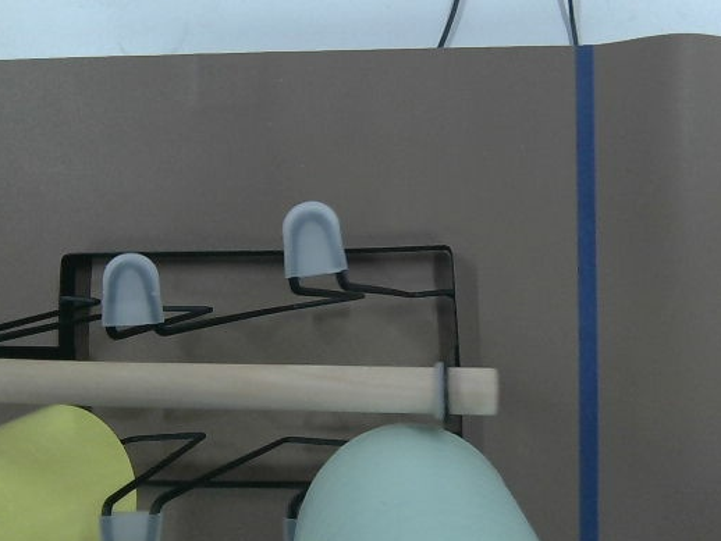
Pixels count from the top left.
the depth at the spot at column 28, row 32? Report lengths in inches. 19in
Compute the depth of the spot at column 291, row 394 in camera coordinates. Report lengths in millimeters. 195mm
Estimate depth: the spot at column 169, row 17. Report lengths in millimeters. 477mm
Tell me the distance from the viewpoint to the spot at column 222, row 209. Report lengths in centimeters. 39cm
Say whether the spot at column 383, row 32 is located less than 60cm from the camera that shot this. yes
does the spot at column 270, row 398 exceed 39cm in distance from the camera no
